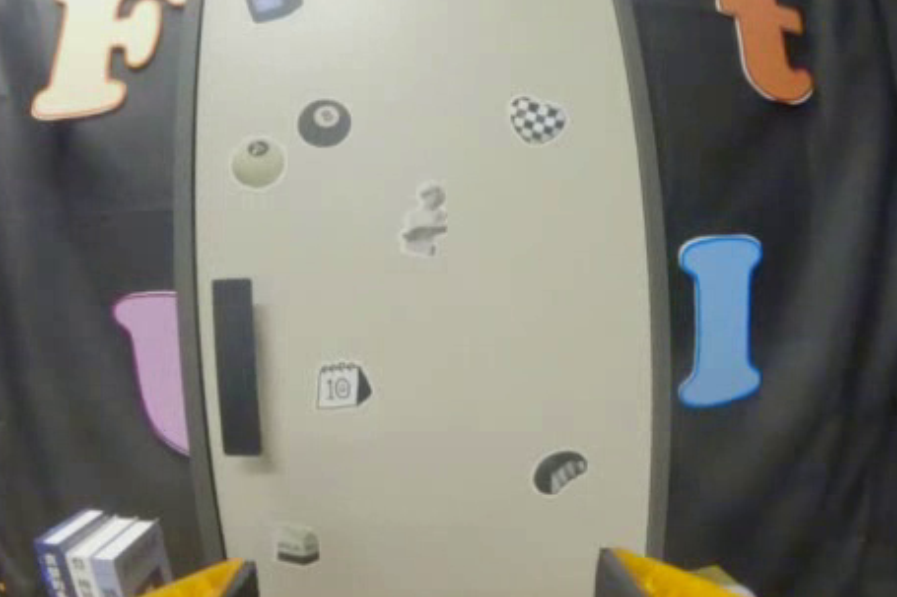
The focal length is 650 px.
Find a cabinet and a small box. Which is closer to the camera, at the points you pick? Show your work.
Cabinet: at (426, 330), depth ≈ 50.2 cm
Small box: at (101, 562), depth ≈ 65.5 cm
Comparison: 50.2 < 65.5
Closer: cabinet
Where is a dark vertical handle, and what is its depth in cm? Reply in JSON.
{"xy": [235, 365], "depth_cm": 47.6}
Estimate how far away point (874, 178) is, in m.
1.006
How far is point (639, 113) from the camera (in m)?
0.508
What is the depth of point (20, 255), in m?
0.914
